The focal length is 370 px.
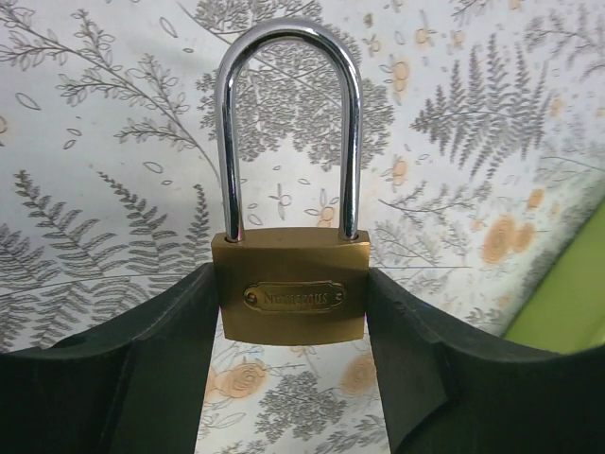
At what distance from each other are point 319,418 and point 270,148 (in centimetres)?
21.2

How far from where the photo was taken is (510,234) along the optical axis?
1.116 ft

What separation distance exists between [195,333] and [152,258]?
8.0 cm

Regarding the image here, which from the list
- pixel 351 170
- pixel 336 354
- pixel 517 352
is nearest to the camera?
pixel 517 352

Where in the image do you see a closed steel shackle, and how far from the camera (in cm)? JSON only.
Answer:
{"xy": [288, 38], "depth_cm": 10.6}

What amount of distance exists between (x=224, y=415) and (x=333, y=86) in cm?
21.1

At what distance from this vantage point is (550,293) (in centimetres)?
37.9

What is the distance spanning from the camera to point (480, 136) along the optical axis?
0.902 feet

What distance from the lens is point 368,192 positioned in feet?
0.78

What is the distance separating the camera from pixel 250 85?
17.9 cm

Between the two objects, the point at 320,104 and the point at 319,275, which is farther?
the point at 320,104

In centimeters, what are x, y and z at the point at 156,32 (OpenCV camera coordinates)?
(-5.8, -8.2, 15.3)

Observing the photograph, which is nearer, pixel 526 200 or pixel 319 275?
pixel 319 275

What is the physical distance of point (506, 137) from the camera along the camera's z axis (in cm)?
29.1

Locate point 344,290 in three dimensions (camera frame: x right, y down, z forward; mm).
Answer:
(18, 22, 136)

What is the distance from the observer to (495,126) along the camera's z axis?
0.28 metres

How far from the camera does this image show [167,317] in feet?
0.30

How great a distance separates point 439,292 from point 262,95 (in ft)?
0.73

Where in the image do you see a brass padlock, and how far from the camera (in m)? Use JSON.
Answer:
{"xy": [293, 293], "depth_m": 0.136}
